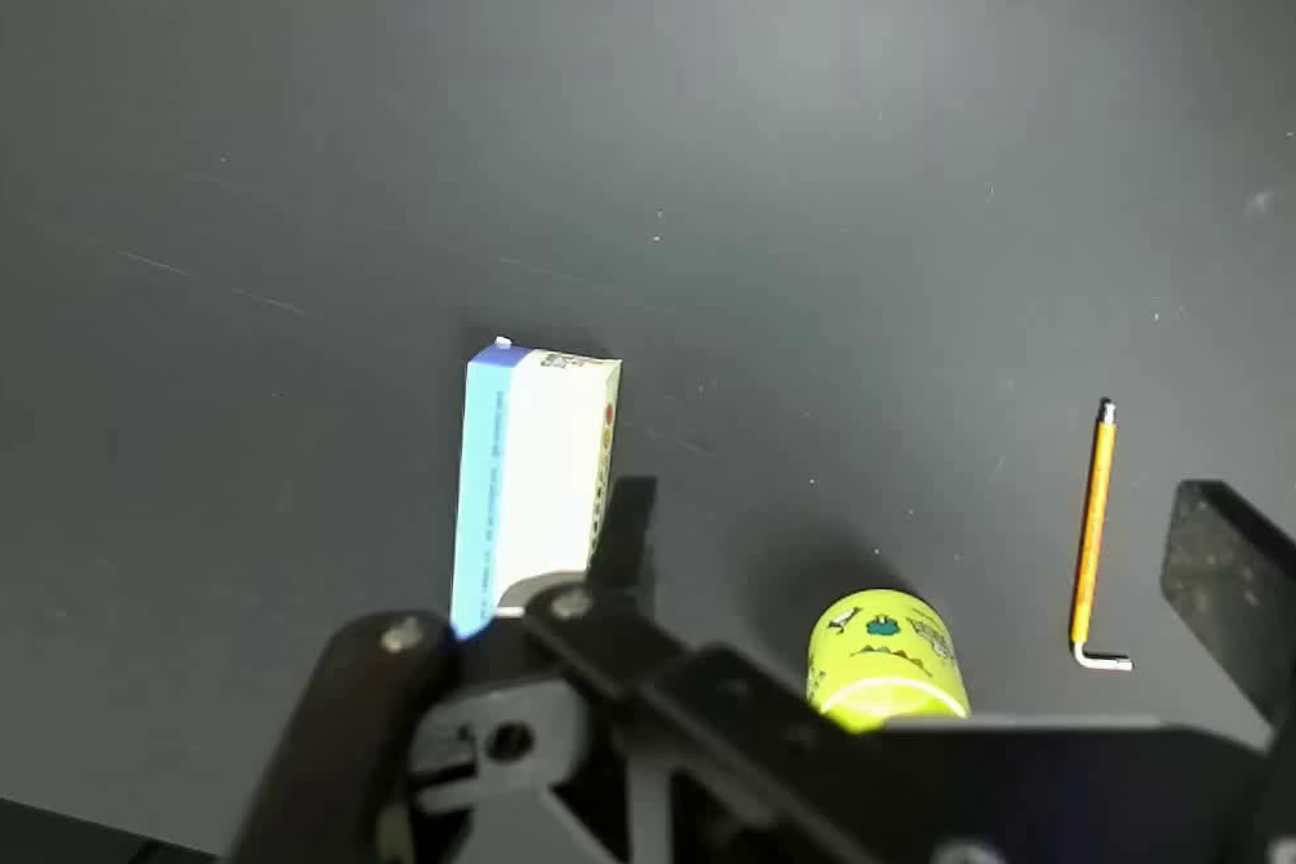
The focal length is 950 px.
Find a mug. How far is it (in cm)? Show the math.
Pixel: (882, 643)
Endpoints: (807, 668), (954, 648)
Size in pixels = √((954 - 807)² + (668 - 648)²) = 148 px
True size ≈ 7.9 cm
Distance from the camera = focal length × true size / size in pixels = 950 × 7.9 / 148 = 50.7 cm
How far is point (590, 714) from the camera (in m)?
0.11
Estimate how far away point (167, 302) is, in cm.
53.4
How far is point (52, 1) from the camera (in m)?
0.49
